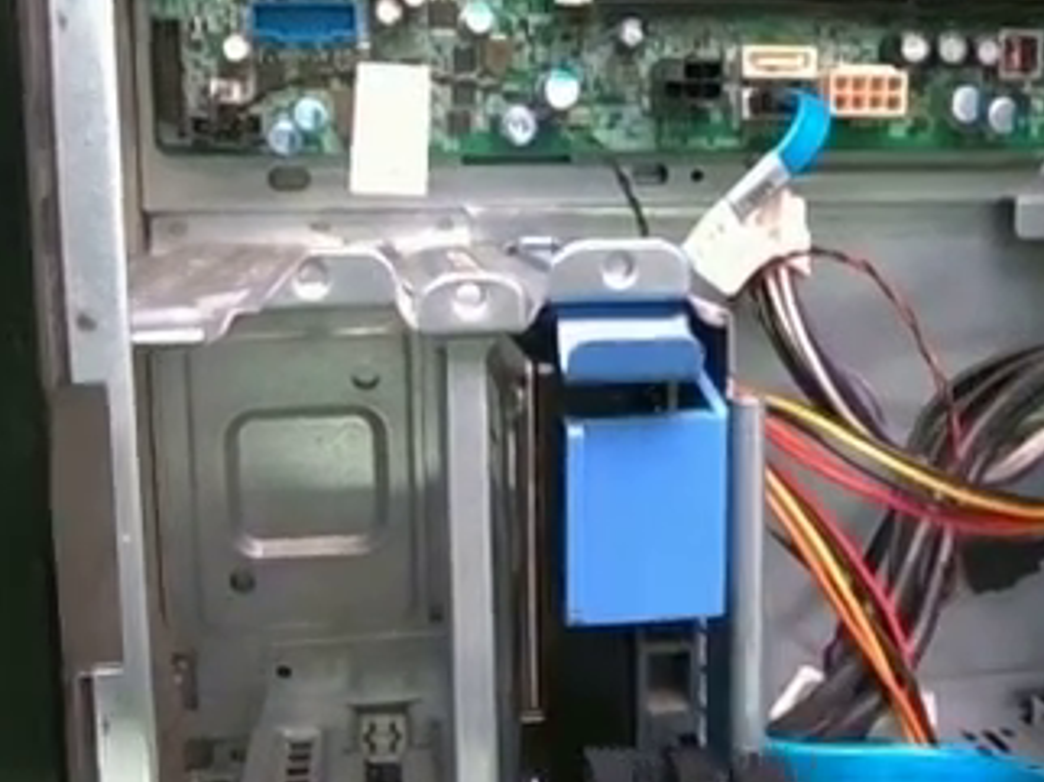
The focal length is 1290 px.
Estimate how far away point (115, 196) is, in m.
0.14
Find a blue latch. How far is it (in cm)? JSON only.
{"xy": [650, 465], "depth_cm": 15.9}
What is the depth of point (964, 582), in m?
0.34
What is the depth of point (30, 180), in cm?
12.8
